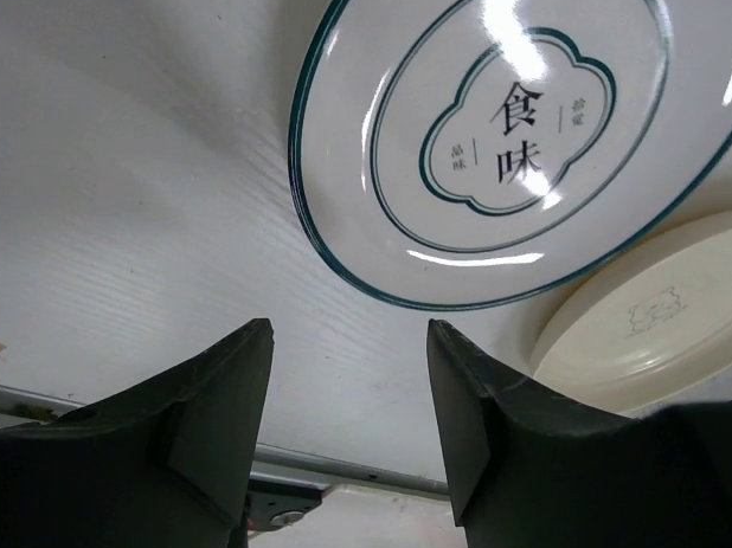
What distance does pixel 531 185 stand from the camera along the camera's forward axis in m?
0.190

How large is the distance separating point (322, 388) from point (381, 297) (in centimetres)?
10.5

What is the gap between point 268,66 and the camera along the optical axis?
14.1cm

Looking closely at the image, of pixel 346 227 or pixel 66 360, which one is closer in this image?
pixel 346 227

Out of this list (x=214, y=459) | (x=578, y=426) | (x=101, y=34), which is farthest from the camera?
(x=101, y=34)

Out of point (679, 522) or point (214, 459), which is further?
point (214, 459)

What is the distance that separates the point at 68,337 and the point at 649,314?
333mm

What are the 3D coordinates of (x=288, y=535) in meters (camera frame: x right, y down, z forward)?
(-0.078, 0.264, 0.462)

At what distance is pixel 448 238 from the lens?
0.198 m

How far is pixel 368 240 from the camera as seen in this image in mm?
183

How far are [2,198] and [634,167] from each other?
23.6cm

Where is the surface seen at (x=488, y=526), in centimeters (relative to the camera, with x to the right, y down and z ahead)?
(2.1, 4.3, 7.8)

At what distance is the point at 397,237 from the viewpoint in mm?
188

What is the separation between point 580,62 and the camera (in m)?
0.158

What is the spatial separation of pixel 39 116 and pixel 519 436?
0.154 meters

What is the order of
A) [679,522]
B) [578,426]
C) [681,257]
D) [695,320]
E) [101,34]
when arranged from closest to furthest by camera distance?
[679,522] < [578,426] < [101,34] < [681,257] < [695,320]

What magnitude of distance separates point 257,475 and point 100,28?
30.9 centimetres

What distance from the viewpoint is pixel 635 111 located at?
176mm

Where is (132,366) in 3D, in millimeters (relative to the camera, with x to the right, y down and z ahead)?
(-115, 45, 225)

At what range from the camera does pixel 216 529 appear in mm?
93

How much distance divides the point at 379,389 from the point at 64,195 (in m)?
0.207

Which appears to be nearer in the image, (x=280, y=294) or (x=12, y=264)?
(x=12, y=264)

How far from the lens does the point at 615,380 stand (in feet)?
1.171
